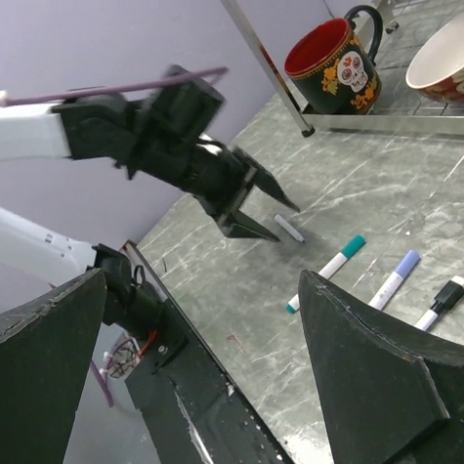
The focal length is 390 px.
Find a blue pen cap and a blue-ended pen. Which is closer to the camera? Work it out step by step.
Blue pen cap: pixel (406, 264), depth ~ 38.9 cm
Blue-ended pen: pixel (357, 243), depth ~ 44.9 cm
Compare the depths: 38.9 < 44.9
Closer: blue pen cap
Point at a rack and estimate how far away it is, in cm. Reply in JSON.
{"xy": [422, 117], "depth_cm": 45.8}
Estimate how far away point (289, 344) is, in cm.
43.2
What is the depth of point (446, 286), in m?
0.35
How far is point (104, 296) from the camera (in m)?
0.15
